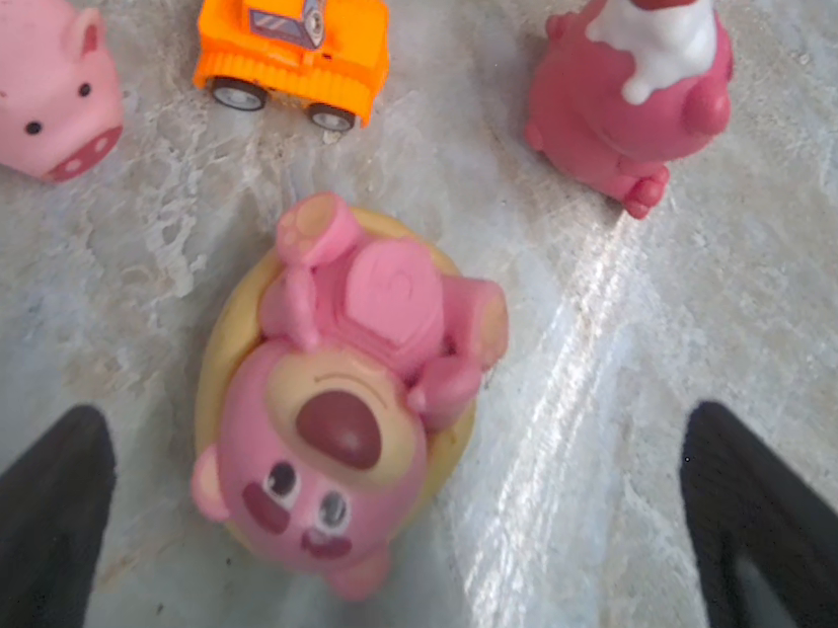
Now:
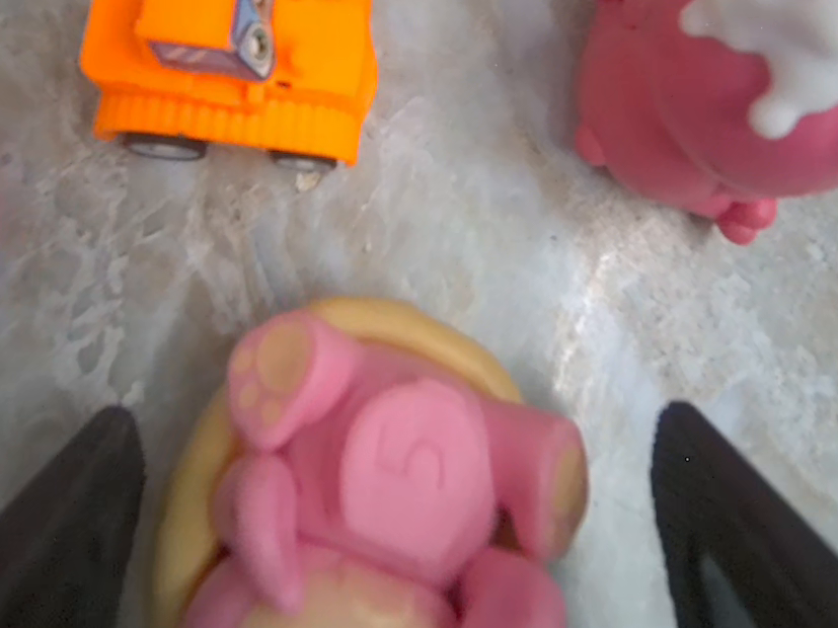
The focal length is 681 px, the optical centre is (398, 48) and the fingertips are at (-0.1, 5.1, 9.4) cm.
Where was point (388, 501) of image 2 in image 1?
[375, 303]
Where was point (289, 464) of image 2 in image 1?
[314, 277]
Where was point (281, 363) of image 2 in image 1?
[312, 219]
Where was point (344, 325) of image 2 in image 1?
[351, 220]
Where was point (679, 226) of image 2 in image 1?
[597, 206]
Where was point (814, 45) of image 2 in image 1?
[658, 44]
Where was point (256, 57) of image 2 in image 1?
[314, 31]
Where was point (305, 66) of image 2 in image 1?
[344, 43]
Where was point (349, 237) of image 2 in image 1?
[357, 179]
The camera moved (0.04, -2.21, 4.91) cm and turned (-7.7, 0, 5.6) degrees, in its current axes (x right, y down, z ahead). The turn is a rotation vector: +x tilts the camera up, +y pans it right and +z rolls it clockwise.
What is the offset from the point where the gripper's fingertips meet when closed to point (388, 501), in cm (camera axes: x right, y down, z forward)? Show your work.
Same point in image 1: (375, 303)
Lens distortion: small
Without the rotation = (375, 303) rotated by (7.7, 0, -5.6) degrees = (396, 204)
Parallax in y = 204 − 501 = -297 px
Pixels from centre = 204 − 48 = 156 px
Depth = (focal length × move down − pixels from centre × move ahead) / parallax = (681 × (-2.21) − 156 × 4.91) / (-297) = (-1505.01 − 765.96) / (-297) = -2270.97 / (-297) = 7.6 cm
Right of the camera ≈ -0.1 cm
Down from the camera ≈ 4.8 cm
From the fingertips = (right, down, depth) − fingertips = (-0.1, 4.8, 7.6) − (-0.1, 5.1, 9.4) = (0.0, -0.3, -1.8) cm
Between the fingers? maybe
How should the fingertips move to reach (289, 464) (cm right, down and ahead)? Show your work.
Same point in image 1: (314, 277)
Lens distortion: small
Without the rotation = (314, 277) rotated by (7.7, 0, -5.6) degrees = (335, 186)
Parallax in y = 186 − 464 = -278 px
Pixels from centre = 186 − 48 = 138 px
Depth = (focal length × move down − pixels from centre × move ahead) / parallax = (681 × (-2.21) − 138 × 4.91) / (-278) = (-1505.01 − 677.58) / (-278) = -2182.59 / (-278) = 7.9 cm
Right of the camera ≈ -1.3 cm
Down from the camera ≈ 4.5 cm
From the fingertips = (right, down, depth) − fingertips = (-1.3, 4.5, 7.9) − (-0.1, 5.1, 9.4) = (-1.2, -0.6, -1.5) cm
Between the fingers? maybe
